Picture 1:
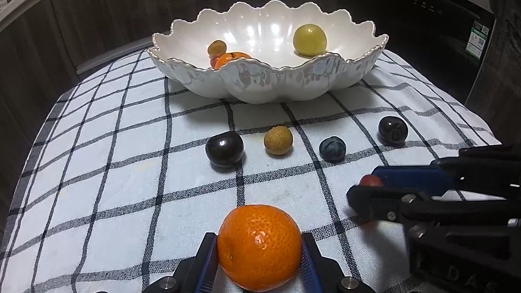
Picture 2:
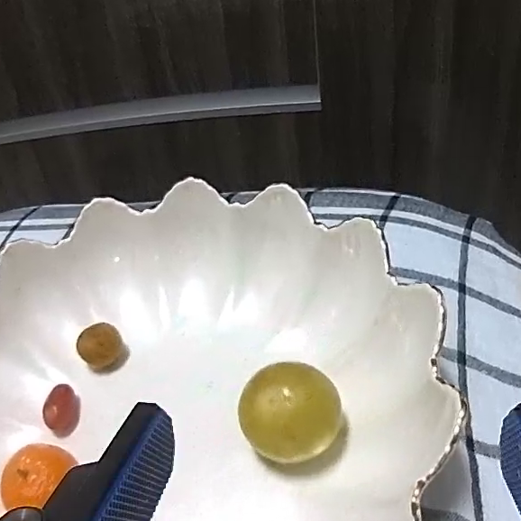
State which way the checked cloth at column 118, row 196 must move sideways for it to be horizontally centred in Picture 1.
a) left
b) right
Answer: b) right
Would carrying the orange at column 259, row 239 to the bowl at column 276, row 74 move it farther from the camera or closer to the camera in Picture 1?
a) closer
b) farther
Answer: b) farther
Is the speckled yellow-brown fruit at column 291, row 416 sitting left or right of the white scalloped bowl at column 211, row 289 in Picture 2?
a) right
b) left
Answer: a) right
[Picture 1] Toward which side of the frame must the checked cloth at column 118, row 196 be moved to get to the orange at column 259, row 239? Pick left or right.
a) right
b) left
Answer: a) right
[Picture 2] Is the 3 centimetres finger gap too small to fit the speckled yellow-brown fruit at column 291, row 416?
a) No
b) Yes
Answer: b) Yes
